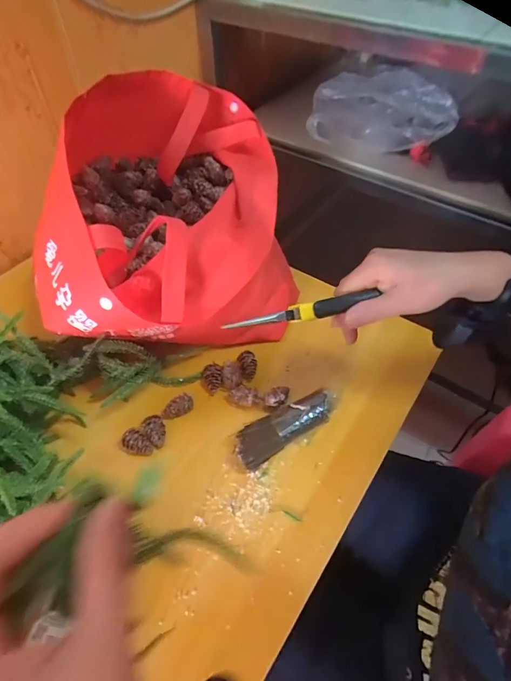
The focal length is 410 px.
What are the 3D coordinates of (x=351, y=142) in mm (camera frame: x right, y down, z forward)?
(170, -352, 722)

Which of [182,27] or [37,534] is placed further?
[182,27]

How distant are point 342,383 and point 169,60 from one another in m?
0.682

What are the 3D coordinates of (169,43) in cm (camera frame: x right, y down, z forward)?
(-15.0, -51.7, 70.8)

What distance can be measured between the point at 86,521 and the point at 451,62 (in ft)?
2.521

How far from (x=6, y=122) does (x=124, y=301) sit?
1.125 feet

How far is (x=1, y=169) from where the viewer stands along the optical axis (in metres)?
0.553

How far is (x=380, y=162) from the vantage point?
2.370 feet

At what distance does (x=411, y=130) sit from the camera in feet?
2.251

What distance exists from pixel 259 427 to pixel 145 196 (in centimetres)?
34.0

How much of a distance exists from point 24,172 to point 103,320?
35.2 centimetres

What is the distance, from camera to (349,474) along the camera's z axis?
42.2cm

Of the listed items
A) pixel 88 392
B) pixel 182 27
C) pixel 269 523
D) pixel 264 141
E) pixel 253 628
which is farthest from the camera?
pixel 182 27

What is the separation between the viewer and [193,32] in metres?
0.682

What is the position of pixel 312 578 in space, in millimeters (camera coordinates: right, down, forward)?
(51, 213, 364)

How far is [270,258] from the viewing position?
51.2 cm

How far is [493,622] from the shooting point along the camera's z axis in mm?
207

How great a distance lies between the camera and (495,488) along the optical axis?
0.869 ft

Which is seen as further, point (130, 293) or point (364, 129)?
point (364, 129)

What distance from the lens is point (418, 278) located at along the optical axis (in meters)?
0.337

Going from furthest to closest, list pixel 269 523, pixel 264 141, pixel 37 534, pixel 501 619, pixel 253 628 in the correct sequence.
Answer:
pixel 264 141 > pixel 269 523 > pixel 253 628 > pixel 501 619 > pixel 37 534

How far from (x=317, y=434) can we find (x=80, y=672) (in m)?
0.340
